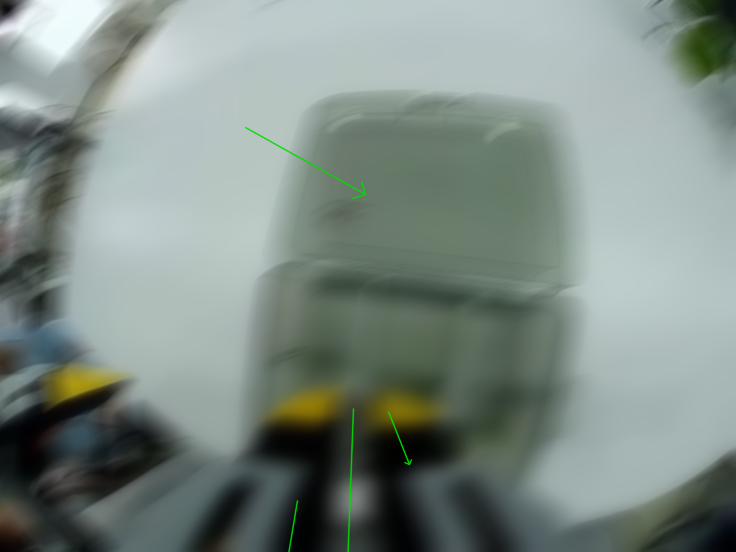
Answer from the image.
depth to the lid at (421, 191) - 15.6 cm
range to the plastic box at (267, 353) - 15.0 cm
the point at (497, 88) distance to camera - 17.3 cm
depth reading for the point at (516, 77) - 17.0 cm
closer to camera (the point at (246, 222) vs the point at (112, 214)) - The point at (246, 222)
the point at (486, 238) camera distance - 14.4 cm
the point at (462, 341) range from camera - 15.7 cm
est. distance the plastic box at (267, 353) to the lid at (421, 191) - 12.7 cm
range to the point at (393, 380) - 17.2 cm
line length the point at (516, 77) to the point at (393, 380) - 25.1 cm
